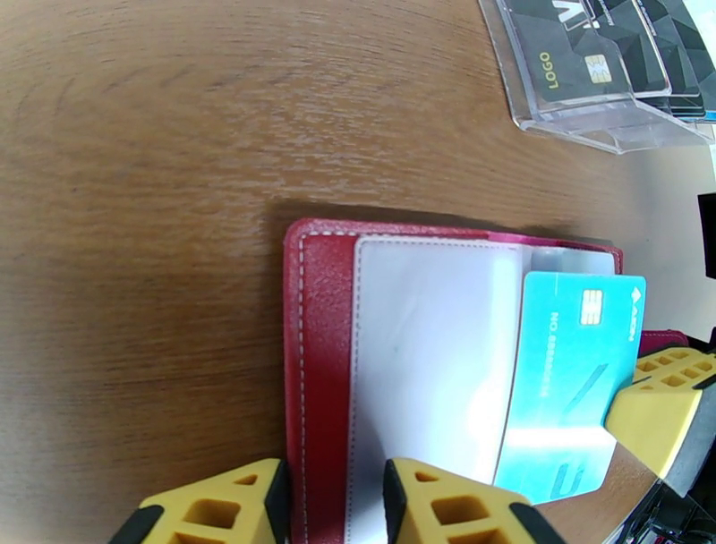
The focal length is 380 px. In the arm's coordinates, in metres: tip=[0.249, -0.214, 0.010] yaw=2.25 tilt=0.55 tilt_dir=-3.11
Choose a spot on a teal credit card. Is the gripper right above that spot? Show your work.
Teal credit card: pixel (565, 375)
Going straight down, the gripper lands at: (351, 466)
Offset right in the picture ≈ 0.065 m
Offset up in the picture ≈ 0.020 m
Picture right, in the arm's axes = (cos(yaw), sin(yaw)) = (cos(2.25), sin(2.25)) = (-0.628, 0.778)
Picture up, in the arm's axes = (-sin(yaw), cos(yaw)) = (-0.778, -0.628)
Move = offset right × picture right + offset up × picture up = 0.065 × (-0.628, 0.778) + 0.020 × (-0.778, -0.628) = (-0.056, 0.038) m
New position = tip + move = (0.249, -0.214) + (-0.056, 0.038) = (0.193, -0.176) m
Length of the move = √((-0.056)² + 0.038²) = 0.068 m
Lined up (within 0.02 m)? 0.068 ≥ 0.02, so no
